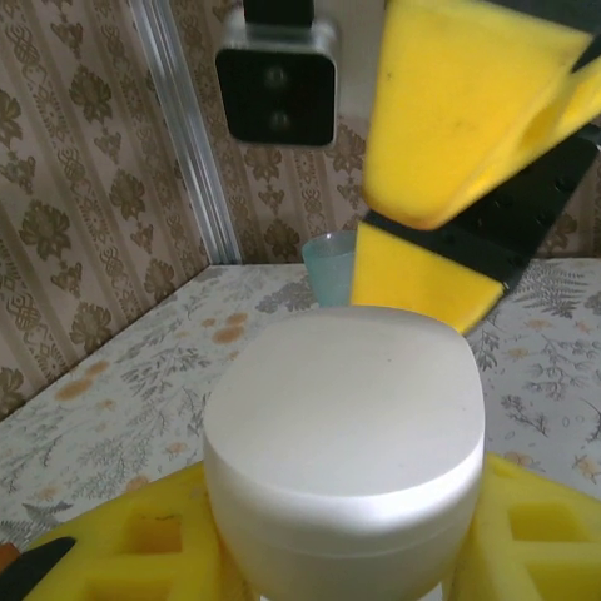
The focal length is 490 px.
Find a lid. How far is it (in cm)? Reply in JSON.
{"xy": [343, 422], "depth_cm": 6.2}
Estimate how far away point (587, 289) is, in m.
0.546
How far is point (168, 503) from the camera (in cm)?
6.8
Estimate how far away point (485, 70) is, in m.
0.077
